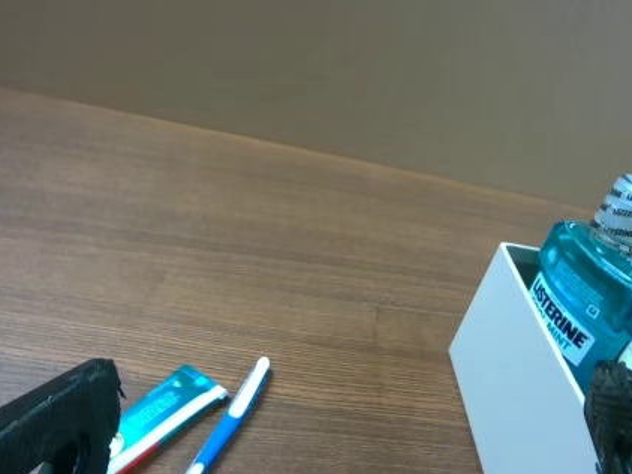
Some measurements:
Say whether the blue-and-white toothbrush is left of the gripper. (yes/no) yes
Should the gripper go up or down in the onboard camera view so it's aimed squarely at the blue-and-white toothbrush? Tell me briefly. The answer is down.
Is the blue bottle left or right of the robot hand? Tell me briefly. Right, as far as I can tell.
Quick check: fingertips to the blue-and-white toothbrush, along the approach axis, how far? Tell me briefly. Something like 139 millimetres.
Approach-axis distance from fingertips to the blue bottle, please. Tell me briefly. 139 millimetres.
